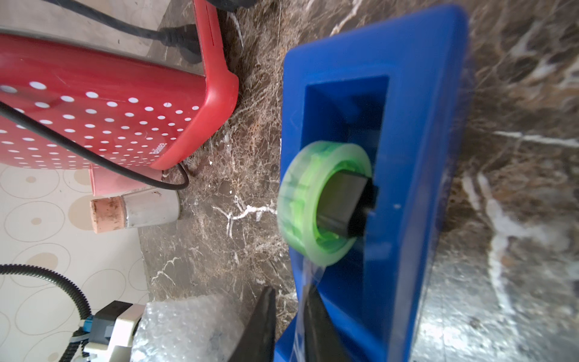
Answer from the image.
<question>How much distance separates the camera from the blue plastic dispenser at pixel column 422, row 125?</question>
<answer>5.4 cm.</answer>
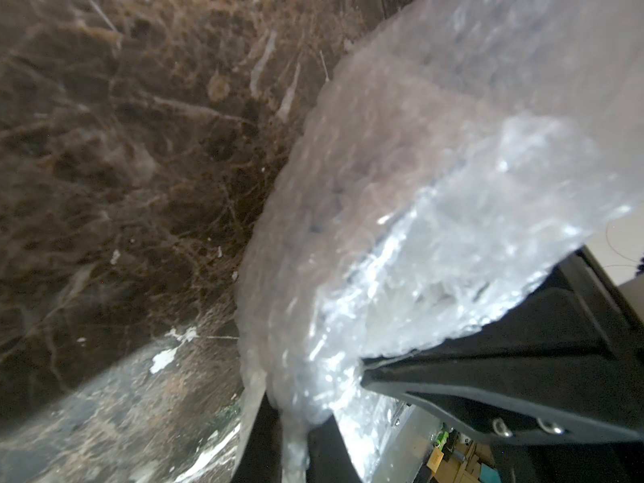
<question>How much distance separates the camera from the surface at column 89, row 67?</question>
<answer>6.3 cm.</answer>
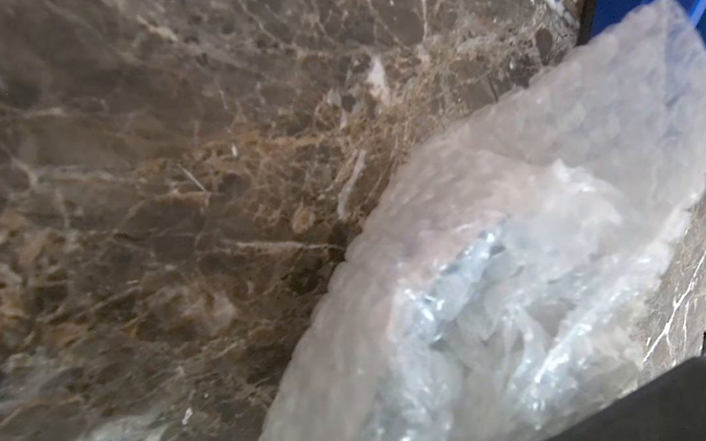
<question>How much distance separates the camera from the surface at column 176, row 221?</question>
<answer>11.9 cm.</answer>
